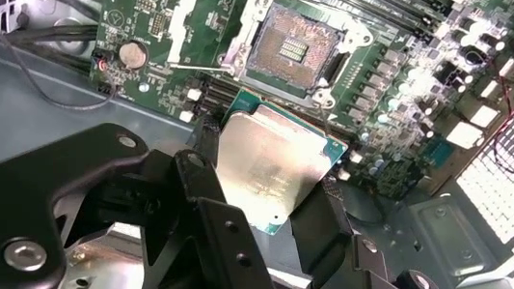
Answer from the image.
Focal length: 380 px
Question: The coin battery width?
Answer: Roughly 0.9 inches

Question: What's the z-distance of the coin battery from the camera?
Answer: Roughly 11.5 inches

Question: Report the depth value at the cpu cover.
Answer: Roughly 11.0 inches

